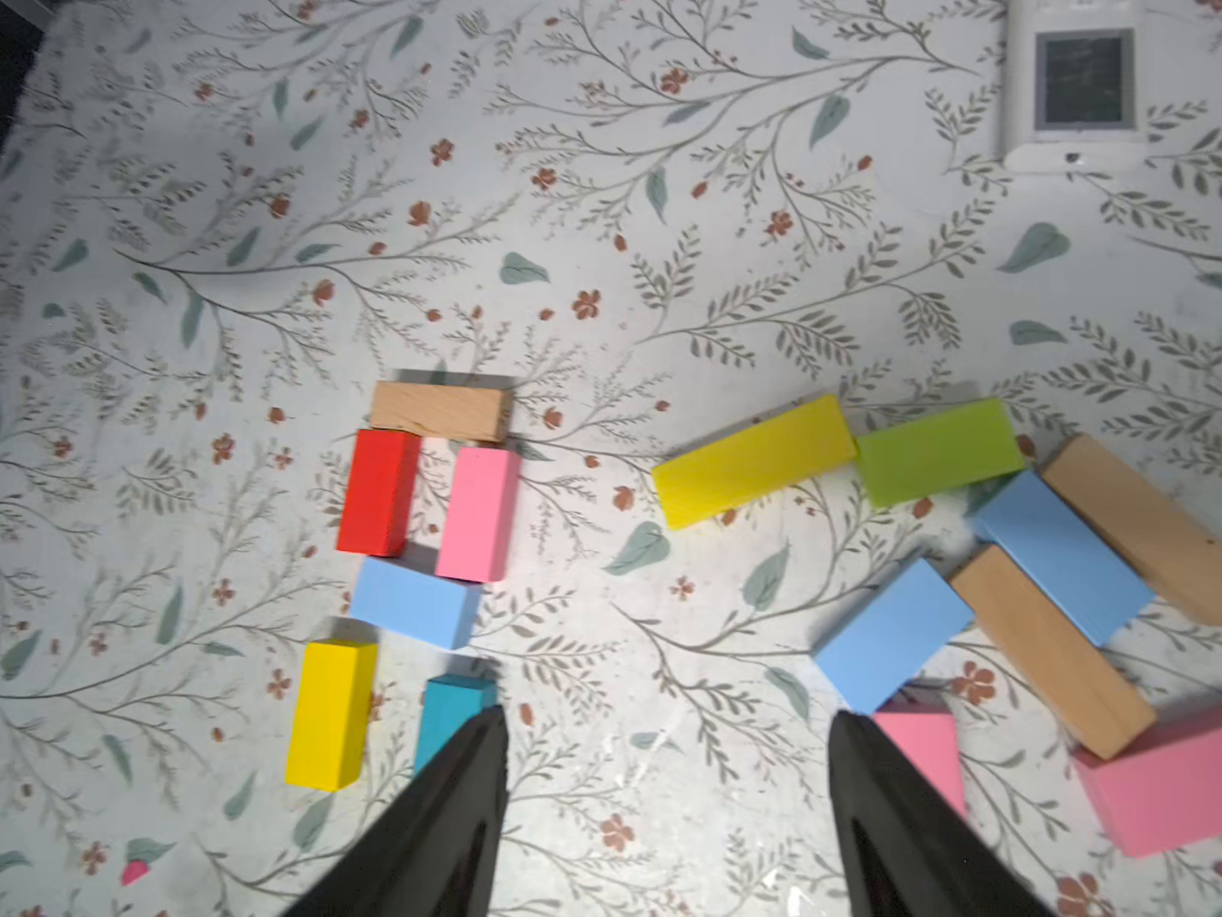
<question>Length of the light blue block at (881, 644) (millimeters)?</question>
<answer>about 59 mm</answer>
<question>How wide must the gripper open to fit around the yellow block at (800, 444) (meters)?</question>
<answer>about 0.029 m</answer>
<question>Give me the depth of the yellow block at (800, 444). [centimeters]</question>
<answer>about 22.9 cm</answer>
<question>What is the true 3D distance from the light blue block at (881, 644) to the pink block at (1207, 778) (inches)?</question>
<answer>about 4.4 in</answer>
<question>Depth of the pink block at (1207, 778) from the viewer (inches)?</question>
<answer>about 7.1 in</answer>
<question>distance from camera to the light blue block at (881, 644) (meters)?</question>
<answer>about 0.206 m</answer>
